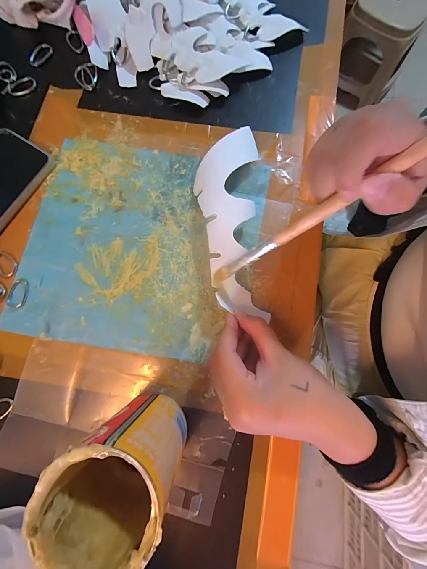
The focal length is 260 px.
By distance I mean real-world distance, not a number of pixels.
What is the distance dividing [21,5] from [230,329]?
0.435 m

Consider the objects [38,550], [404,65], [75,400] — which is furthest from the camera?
[404,65]

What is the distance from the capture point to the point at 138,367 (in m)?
0.250

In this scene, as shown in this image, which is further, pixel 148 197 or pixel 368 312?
pixel 368 312

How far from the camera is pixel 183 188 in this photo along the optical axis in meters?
0.288

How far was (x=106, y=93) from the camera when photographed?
12.44 inches

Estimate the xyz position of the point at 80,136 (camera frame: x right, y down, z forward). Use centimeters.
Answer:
(-15.3, -17.0, 29.9)

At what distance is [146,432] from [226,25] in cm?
43.6

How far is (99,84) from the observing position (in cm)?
32.2

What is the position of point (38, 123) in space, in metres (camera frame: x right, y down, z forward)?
(-0.205, -0.190, 0.306)

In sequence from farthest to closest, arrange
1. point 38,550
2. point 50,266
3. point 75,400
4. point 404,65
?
1. point 404,65
2. point 50,266
3. point 75,400
4. point 38,550

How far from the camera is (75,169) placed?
0.293 metres

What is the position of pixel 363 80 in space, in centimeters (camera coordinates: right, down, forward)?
(59.4, -80.8, 102.9)

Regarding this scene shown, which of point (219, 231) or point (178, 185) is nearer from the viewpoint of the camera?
point (219, 231)

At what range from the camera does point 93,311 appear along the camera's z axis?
0.261 m

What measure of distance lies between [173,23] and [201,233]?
250mm

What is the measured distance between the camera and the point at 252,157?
0.278 metres

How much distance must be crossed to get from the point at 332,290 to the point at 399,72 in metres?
1.261

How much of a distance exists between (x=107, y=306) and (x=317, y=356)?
0.287 meters

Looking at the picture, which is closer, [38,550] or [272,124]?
[38,550]

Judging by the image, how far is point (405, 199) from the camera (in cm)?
15.1

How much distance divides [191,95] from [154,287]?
0.756 feet

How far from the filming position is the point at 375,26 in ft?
2.810
